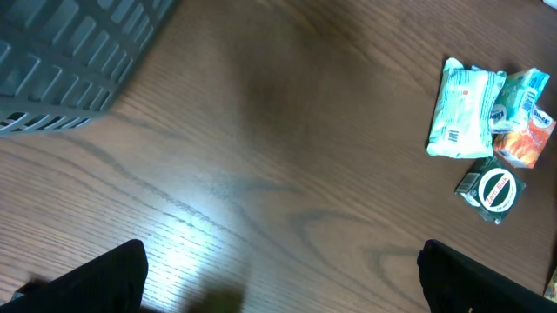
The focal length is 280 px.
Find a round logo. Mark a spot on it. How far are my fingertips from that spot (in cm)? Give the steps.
Where the fingertips would meet: at (278, 257), depth: about 9.5 cm
Round logo: at (498, 183), depth: about 35.7 cm
Ahead = object depth - fingertip depth = 35.7 - 9.5 = 26.2 cm
Right of the fingertips: about 27.8 cm
Down from the fingertips: about 0.0 cm
Total distance = sqrt(ahead^2 + right^2 + down^2) = sqrt(26.2^2 + 27.8^2 + 0.0^2) = 38.2 cm
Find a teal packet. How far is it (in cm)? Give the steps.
Pixel: (525, 83)
Opposite edges: (503, 133), (531, 69)
Span in pixels = sqrt((531 - 503)^2 + (133 - 69)^2) = 70 px
True span: about 8.1 cm
Distance from the camera = focal length * true span / span in pixels = 280 * 8.1 / 70 = 32.4 cm
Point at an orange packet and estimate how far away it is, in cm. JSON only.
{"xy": [519, 146], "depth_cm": 35.4}
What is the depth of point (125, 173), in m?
0.313
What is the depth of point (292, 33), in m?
0.337
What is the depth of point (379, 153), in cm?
35.7
